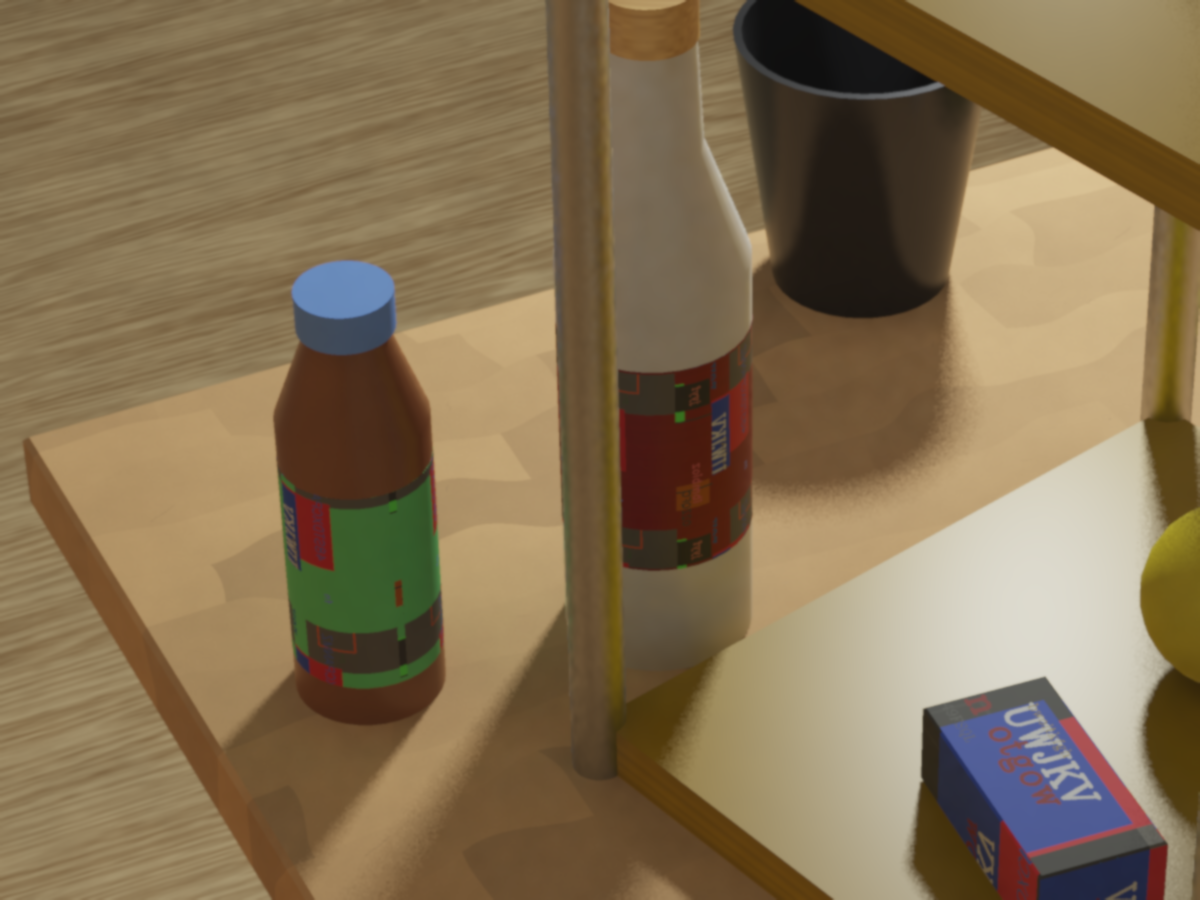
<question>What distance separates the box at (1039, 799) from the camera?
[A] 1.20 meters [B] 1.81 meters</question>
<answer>A</answer>
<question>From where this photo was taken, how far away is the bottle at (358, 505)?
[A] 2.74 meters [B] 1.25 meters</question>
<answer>B</answer>
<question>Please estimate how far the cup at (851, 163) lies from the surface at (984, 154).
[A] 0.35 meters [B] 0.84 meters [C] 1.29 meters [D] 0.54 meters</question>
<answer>C</answer>
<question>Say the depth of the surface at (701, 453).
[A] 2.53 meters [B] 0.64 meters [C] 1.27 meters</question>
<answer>C</answer>
